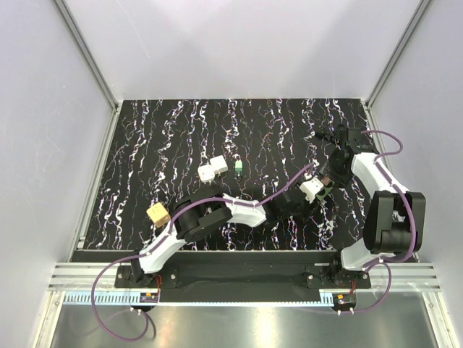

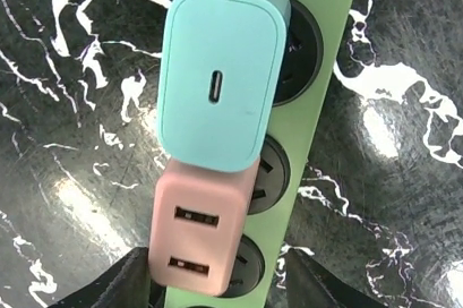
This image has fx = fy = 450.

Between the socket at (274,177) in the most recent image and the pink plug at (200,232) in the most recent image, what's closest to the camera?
The pink plug

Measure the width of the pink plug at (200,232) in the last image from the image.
2.7 centimeters

